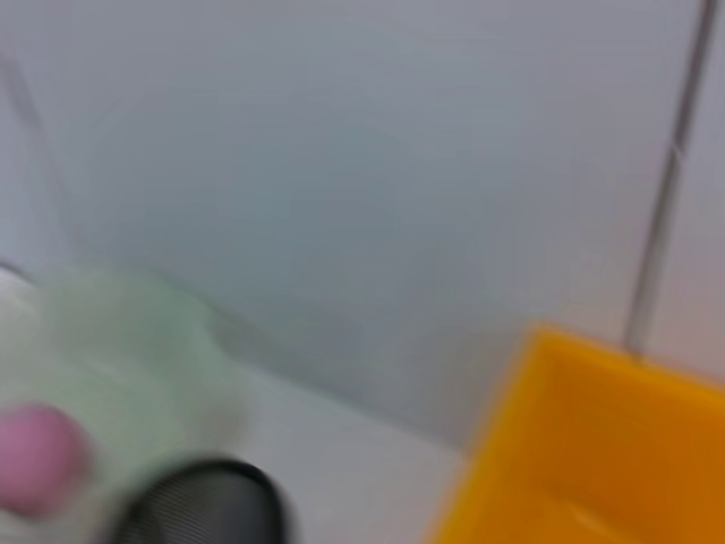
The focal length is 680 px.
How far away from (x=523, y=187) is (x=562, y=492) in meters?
0.197

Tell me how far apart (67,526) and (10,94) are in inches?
11.24

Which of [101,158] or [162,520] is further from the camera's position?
[101,158]

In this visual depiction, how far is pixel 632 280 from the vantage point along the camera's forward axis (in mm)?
322

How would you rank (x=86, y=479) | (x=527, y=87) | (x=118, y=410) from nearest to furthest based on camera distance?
1. (x=527, y=87)
2. (x=86, y=479)
3. (x=118, y=410)

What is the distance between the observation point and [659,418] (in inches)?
13.49

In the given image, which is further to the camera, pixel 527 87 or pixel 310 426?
pixel 310 426

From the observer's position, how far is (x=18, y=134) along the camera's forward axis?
0.493 metres

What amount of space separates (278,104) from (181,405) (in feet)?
0.766

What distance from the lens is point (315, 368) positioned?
0.482m

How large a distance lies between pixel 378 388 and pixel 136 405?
17.4 centimetres

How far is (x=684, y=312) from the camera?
12.59 inches

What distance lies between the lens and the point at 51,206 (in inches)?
20.84

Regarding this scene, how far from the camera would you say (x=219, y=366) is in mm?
483

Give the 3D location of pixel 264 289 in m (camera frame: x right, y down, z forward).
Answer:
(-0.070, 0.011, 0.456)

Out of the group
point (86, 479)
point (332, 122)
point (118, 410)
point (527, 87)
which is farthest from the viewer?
point (118, 410)

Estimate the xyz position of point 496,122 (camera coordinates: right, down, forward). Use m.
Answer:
(0.056, -0.067, 0.307)

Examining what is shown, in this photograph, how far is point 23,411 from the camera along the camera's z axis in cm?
41.1

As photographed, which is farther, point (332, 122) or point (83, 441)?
point (83, 441)

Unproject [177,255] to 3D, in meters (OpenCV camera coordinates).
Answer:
(-0.136, -0.013, 0.483)

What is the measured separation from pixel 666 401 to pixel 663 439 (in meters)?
0.025

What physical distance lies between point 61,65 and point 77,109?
29 millimetres

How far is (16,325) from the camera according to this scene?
49.9 centimetres
